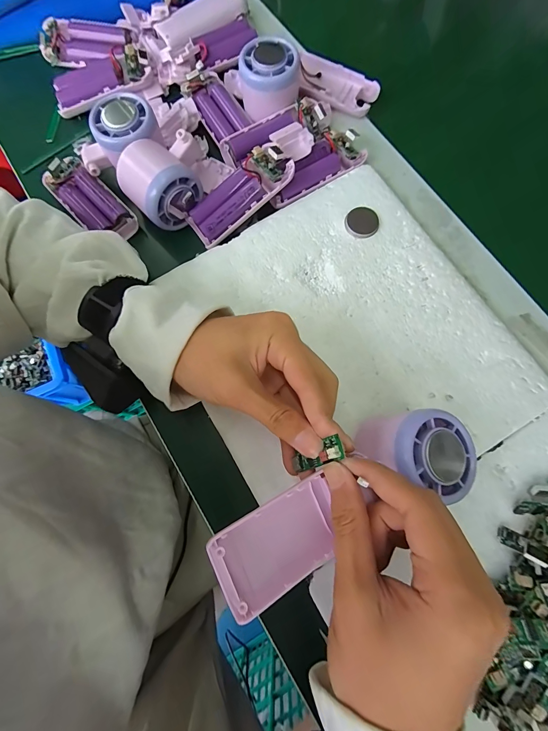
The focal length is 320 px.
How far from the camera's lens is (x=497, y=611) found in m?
0.132

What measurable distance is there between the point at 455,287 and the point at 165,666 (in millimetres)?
440

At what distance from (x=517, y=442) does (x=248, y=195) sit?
0.299 meters

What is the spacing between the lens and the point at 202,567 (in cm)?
34.9

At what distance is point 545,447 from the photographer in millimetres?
243

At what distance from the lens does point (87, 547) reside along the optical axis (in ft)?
0.694

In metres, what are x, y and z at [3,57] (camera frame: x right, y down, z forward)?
(-0.309, -0.353, 0.361)

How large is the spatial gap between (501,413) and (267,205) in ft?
0.870

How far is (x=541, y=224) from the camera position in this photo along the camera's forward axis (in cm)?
70.4

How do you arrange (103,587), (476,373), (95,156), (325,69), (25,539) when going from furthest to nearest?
(325,69) → (95,156) → (476,373) → (103,587) → (25,539)

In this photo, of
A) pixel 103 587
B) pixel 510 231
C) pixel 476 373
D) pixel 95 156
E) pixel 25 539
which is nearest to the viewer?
pixel 25 539

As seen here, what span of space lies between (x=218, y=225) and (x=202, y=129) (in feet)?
0.405

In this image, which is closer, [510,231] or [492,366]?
[492,366]

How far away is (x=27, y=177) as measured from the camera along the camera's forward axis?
0.331 metres

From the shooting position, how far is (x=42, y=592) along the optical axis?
197 mm

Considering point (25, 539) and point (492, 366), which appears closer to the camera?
point (25, 539)

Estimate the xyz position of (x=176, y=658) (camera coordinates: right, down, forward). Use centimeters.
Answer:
(-9.5, 28.4, 30.6)

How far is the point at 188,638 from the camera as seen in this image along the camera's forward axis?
0.327 m

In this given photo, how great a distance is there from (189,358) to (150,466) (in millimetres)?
193

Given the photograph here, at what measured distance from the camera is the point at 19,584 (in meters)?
0.187

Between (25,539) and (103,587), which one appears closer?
(25,539)

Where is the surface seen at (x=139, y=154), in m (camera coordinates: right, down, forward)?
(-0.117, -0.184, 0.274)

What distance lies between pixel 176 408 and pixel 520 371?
0.275m
